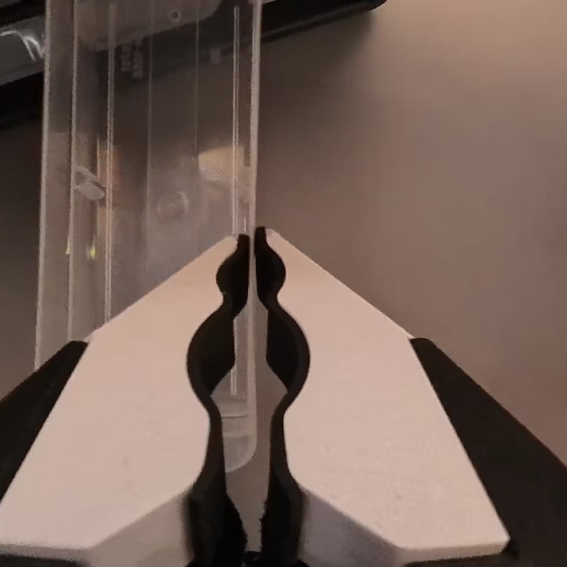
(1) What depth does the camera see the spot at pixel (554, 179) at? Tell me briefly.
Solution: 258 millimeters from the camera.
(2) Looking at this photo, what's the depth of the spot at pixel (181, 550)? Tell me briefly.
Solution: Estimated at 72 millimeters.
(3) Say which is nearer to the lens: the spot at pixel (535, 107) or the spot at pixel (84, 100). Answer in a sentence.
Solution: The spot at pixel (84, 100) is closest.
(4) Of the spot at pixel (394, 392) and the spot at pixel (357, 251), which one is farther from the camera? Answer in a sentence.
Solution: The spot at pixel (357, 251) is more distant.
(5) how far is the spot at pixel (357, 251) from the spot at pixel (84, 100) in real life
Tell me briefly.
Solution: Best guess: 134 millimeters.
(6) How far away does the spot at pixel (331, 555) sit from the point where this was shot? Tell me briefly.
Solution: Roughly 70 millimeters.
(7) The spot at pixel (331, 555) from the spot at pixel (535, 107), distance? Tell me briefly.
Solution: Best guess: 244 millimeters.
